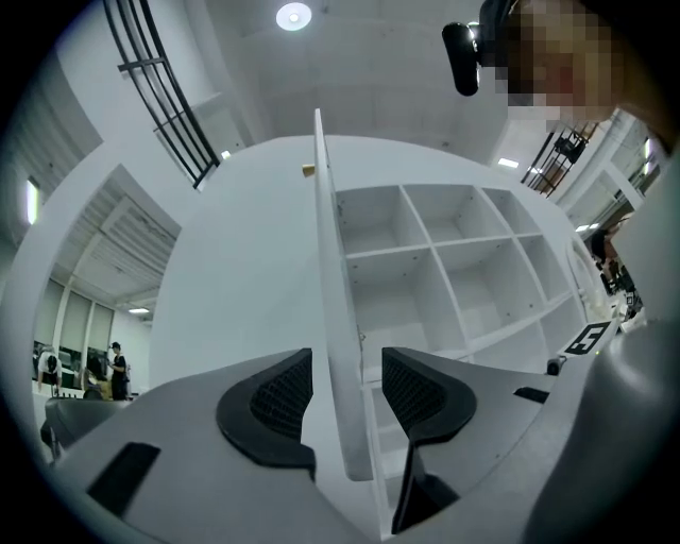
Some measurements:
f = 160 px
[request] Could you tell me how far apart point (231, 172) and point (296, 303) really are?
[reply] 163.7 cm
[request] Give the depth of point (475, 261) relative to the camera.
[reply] 61.4 cm
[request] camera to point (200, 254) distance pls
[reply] 82.0 cm
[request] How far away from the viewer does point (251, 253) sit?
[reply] 77.7 cm
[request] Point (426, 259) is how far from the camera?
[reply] 49.3 cm
